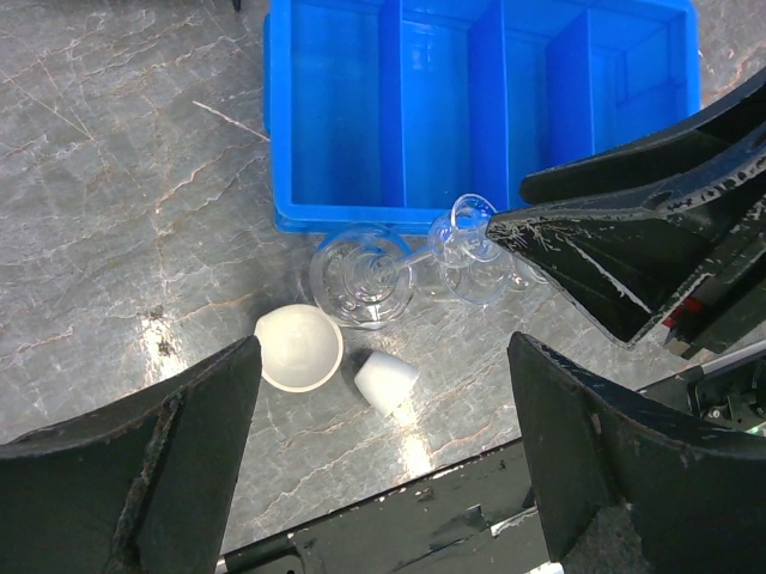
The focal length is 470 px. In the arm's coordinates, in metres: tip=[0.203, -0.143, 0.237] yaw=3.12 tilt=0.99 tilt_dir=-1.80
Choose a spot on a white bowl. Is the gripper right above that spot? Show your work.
White bowl: at (301, 347)
Going straight down, the gripper lands at: (303, 335)
Error right in the image ~ -0.002 m
Error up in the image ~ -0.009 m
Image right, in the arm's axes = (cos(yaw), sin(yaw)) = (cos(3.12), sin(3.12)) = (-1.000, 0.022)
Image up, in the arm's axes = (-sin(yaw), cos(yaw)) = (-0.022, -1.000)
Move = error right * image right + error up * image up = -0.002 * (-1.000, 0.022) + (-0.009) * (-0.022, -1.000) = (0.002, 0.009) m
New position = tip + move = (0.203, -0.143) + (0.002, 0.009) = (0.205, -0.134) m
Length of the move = sqrt(0.002**2 + 0.009**2) = 0.009 m
Lined up (within 0.02 m)? 0.009 < 0.02, so yes
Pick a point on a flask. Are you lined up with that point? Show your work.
Flask: at (360, 279)
Going straight down, the gripper lands at: (303, 335)
Error right in the image ~ 0.035 m
Error up in the image ~ 0.039 m
Image right, in the arm's axes = (cos(yaw), sin(yaw)) = (cos(3.12), sin(3.12)) = (-1.000, 0.022)
Image up, in the arm's axes = (-sin(yaw), cos(yaw)) = (-0.022, -1.000)
Move = error right * image right + error up * image up = 0.035 * (-1.000, 0.022) + 0.039 * (-0.022, -1.000) = (-0.036, -0.038) m
New position = tip + move = (0.203, -0.143) + (-0.036, -0.038) = (0.167, -0.181) m
Length of the move = sqrt((-0.036)**2 + (-0.038)**2) = 0.052 m
Lined up (within 0.02 m)? 0.052 >= 0.02, so no
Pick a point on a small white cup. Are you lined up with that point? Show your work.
Small white cup: at (385, 383)
Going straight down, the gripper lands at: (303, 335)
Error right in the image ~ 0.059 m
Error up in the image ~ -0.036 m
Image right, in the arm's axes = (cos(yaw), sin(yaw)) = (cos(3.12), sin(3.12)) = (-1.000, 0.022)
Image up, in the arm's axes = (-sin(yaw), cos(yaw)) = (-0.022, -1.000)
Move = error right * image right + error up * image up = 0.059 * (-1.000, 0.022) + (-0.036) * (-0.022, -1.000) = (-0.058, 0.037) m
New position = tip + move = (0.203, -0.143) + (-0.058, 0.037) = (0.145, -0.106) m
Length of the move = sqrt((-0.058)**2 + 0.037**2) = 0.069 m
Lined up (within 0.02 m)? 0.069 >= 0.02, so no
